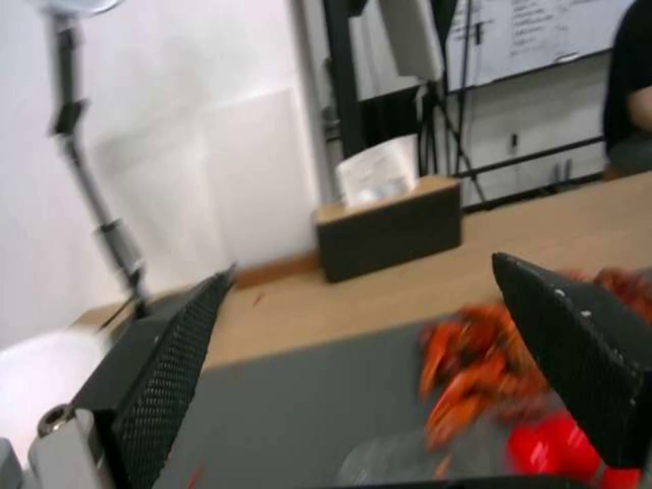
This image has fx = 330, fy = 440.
Which object lies further away from the lens, the spot at pixel x=340, y=270 or the spot at pixel x=418, y=388?
The spot at pixel x=340, y=270

Which object lies further away from the lens, the spot at pixel x=344, y=207 or the spot at pixel x=343, y=115?
The spot at pixel x=343, y=115

Please tell me the depth of the spot at pixel x=17, y=130 as seen from the camera. I need it in centimetres.
55.6 centimeters

